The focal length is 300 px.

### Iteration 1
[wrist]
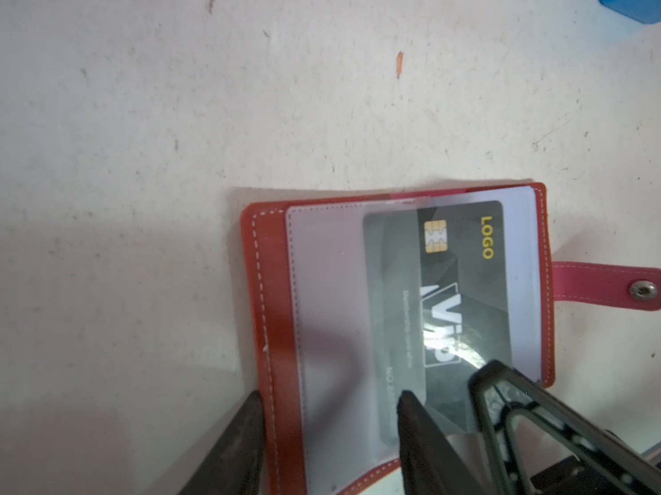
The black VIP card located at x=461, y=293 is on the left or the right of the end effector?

right


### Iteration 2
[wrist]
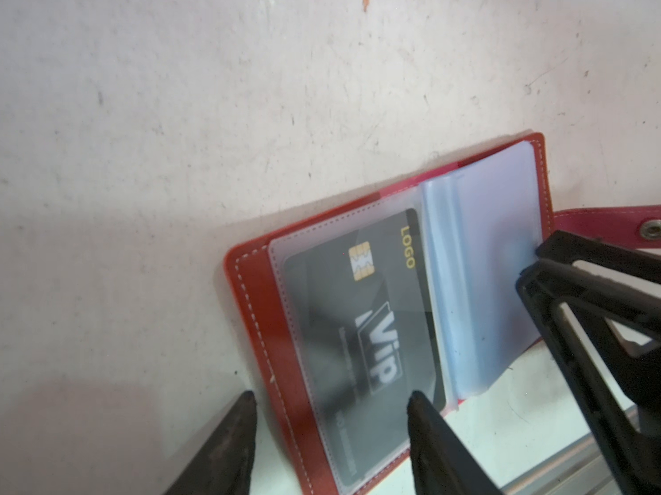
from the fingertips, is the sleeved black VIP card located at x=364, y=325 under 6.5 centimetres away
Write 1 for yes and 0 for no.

1


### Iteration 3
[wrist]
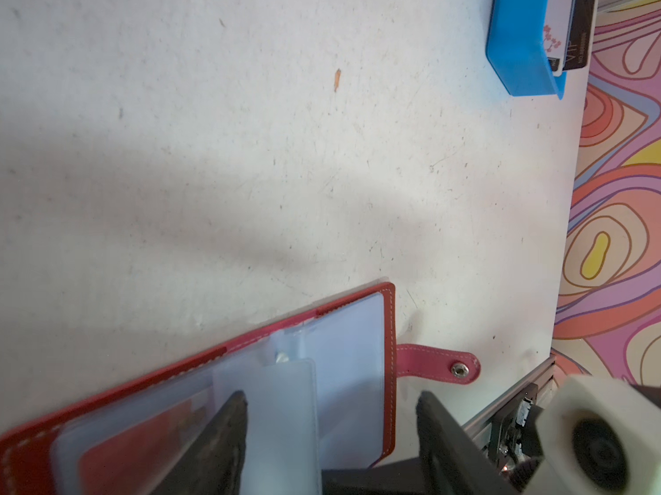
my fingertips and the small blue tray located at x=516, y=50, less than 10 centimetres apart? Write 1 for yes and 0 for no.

0

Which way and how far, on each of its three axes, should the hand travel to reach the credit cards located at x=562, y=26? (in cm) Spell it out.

eighteen centimetres to the right, twelve centimetres up, twenty-one centimetres forward


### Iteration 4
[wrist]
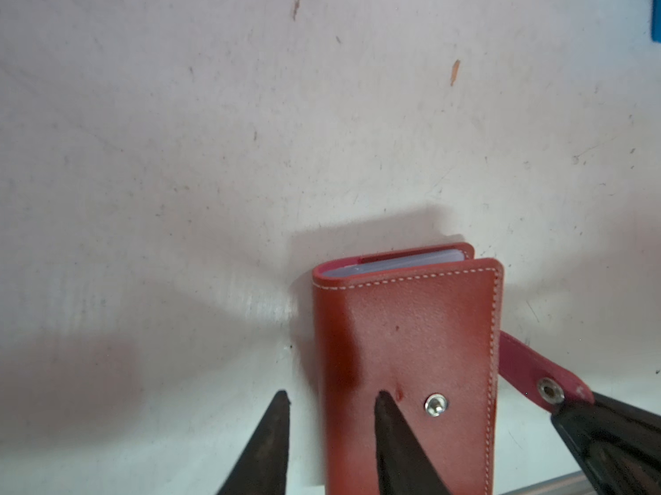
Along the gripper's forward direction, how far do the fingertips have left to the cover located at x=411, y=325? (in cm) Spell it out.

two centimetres

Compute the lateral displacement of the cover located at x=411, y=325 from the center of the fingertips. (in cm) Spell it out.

three centimetres to the right

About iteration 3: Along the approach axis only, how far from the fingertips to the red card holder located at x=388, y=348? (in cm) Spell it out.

seven centimetres

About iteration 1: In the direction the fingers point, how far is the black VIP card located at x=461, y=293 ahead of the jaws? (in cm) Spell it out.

four centimetres

